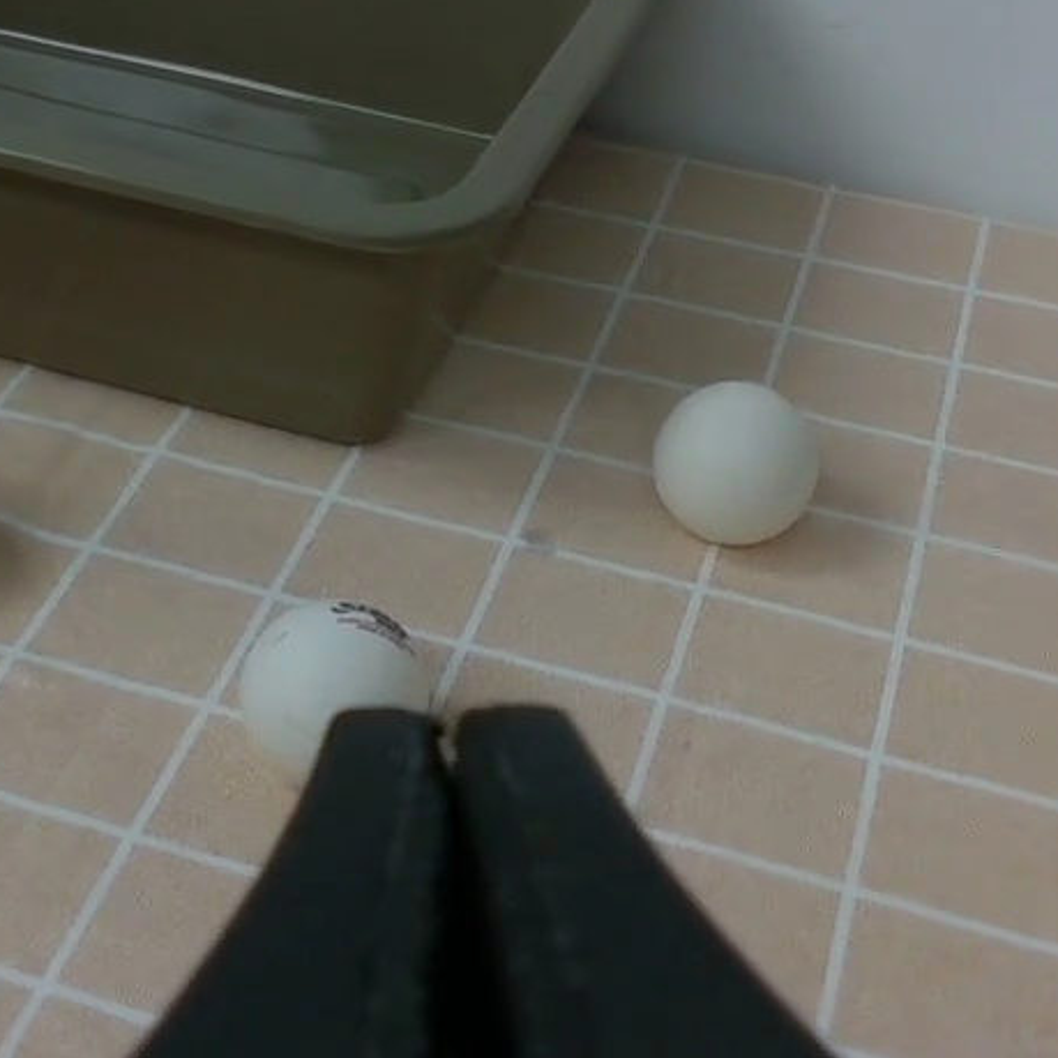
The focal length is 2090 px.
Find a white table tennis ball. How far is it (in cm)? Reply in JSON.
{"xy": [741, 441], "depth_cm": 50.3}
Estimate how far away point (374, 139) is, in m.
0.681
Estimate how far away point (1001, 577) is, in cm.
51.7
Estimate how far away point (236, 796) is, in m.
0.449
